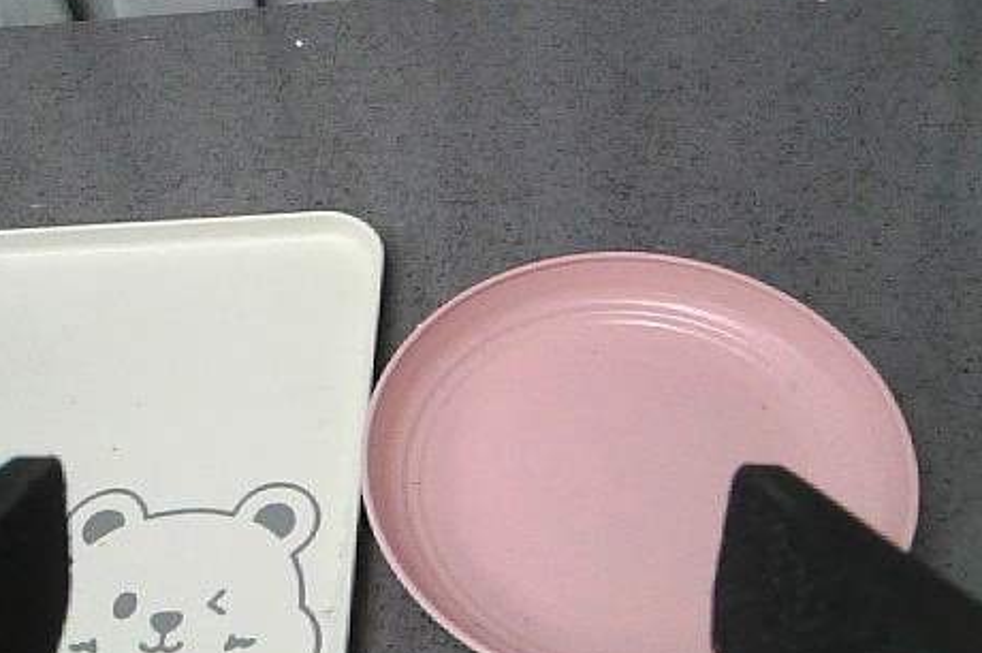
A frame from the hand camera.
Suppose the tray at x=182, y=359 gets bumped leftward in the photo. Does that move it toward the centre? no
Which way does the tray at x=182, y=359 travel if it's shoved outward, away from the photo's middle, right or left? left
